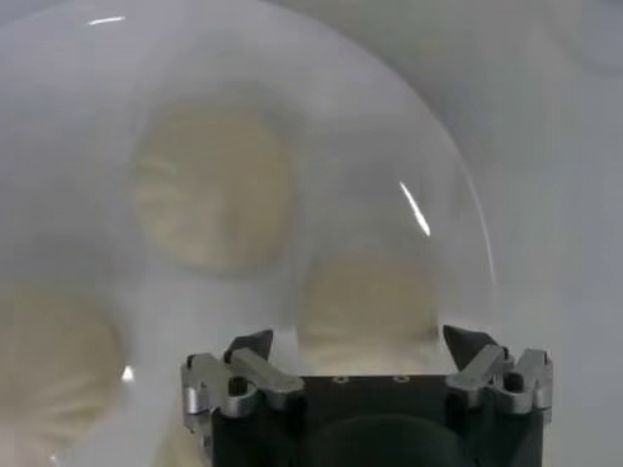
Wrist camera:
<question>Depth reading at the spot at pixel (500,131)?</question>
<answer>Roughly 0.258 m from the viewpoint.</answer>
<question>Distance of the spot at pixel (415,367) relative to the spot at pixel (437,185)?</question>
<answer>Straight line: 0.109 m.</answer>
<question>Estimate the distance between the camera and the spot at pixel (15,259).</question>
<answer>Close to 0.204 m.</answer>
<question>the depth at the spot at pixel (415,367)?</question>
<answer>Looks like 0.247 m.</answer>
